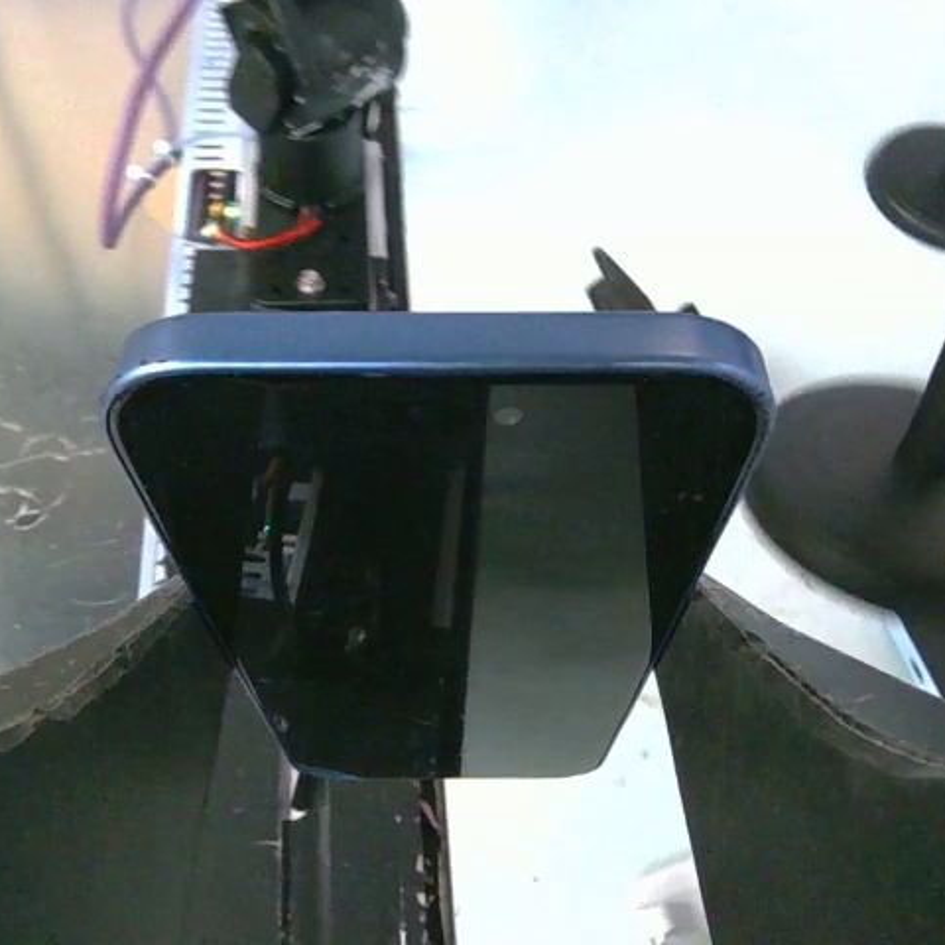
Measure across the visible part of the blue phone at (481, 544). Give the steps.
Actual size ≈ 6.9 cm
Edge pixels: (165, 543), (712, 546)
Apparent size = sqrt((712 - 165)^2 + (546 - 543)^2) = 547 px
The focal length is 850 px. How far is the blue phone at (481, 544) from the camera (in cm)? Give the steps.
Depth = focal length * actual size / apparent size = 850 * 6.9 / 547 = 10.7 cm
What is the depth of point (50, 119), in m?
0.557
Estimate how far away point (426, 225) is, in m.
0.539
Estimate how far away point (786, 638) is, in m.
0.103
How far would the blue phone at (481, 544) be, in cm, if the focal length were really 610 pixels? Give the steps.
Depth = focal length * actual size / apparent size = 610 * 6.9 / 547 = 7.7 cm
